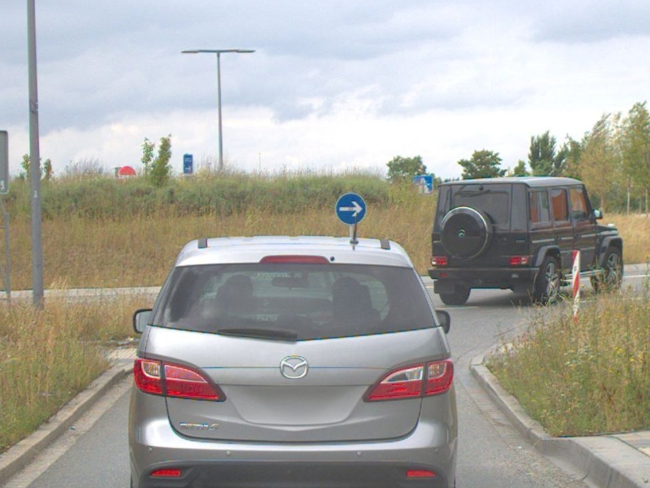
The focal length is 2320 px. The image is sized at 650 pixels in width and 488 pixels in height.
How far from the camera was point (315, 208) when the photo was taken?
49646 mm

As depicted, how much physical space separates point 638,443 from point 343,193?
1362 inches

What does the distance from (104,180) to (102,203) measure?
61cm

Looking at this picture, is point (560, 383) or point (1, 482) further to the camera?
point (560, 383)

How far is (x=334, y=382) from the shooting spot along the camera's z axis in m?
11.6

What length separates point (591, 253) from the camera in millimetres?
30178

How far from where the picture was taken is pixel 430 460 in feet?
38.0

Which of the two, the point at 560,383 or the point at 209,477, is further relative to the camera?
the point at 560,383

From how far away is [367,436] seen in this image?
11641 millimetres

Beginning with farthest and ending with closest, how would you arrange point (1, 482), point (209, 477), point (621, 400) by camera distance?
point (621, 400) → point (1, 482) → point (209, 477)

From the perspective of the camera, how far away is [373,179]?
52.0 meters

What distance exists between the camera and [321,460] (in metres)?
11.5

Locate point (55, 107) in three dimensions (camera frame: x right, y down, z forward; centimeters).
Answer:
(-361, -181, 3113)

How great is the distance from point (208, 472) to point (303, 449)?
0.49 meters

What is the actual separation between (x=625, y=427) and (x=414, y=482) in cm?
623

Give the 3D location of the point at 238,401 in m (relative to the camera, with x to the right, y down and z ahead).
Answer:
(-0.43, 0.77, 11.51)

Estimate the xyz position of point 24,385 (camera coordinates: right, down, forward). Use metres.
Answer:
(-2.48, 1.16, 19.15)

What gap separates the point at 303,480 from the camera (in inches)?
454

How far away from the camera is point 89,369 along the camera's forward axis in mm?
21145

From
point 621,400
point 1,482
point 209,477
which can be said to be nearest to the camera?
point 209,477

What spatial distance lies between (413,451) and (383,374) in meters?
0.41

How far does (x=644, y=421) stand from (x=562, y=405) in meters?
0.73

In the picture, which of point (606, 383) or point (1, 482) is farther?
point (606, 383)
